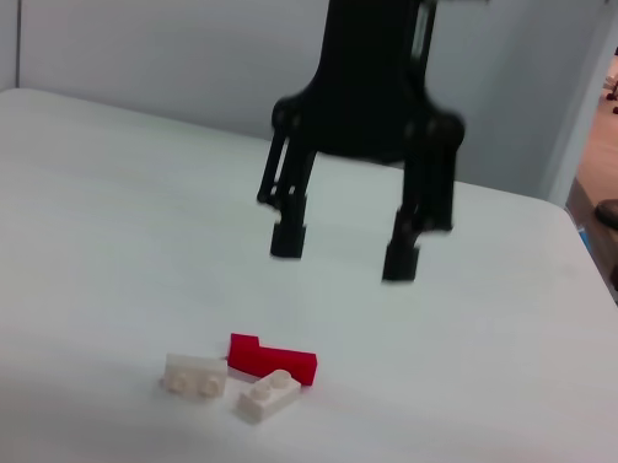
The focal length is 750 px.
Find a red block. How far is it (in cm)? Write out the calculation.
Position in the image: (270, 359)
Opposite edges: (229, 349), (315, 373)
Size in the image = sqrt((315 - 229)**2 + (373 - 349)**2) = 89 px
True size ~ 4.7 cm
Distance from the camera = focal length * true size / size in the image = 750 * 4.7 / 89 = 39.6 cm
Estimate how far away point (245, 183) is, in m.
0.669
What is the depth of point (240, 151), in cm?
74.6
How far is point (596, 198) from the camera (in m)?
3.123
